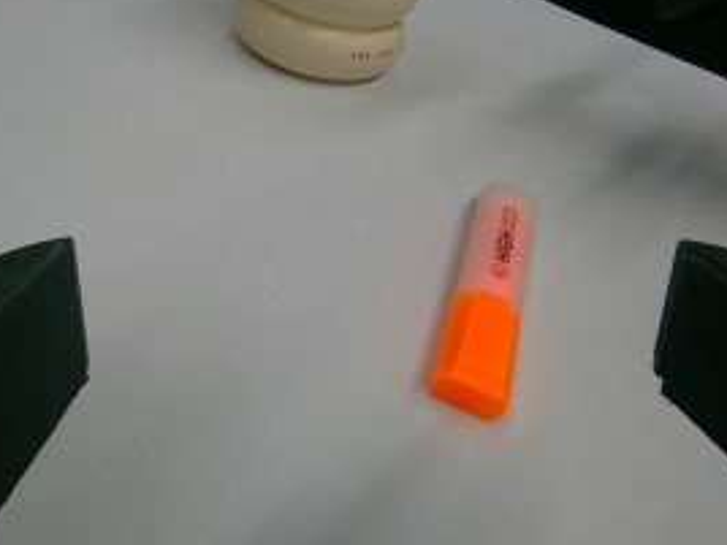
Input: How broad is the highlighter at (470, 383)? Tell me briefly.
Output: Around 0.024 metres across.
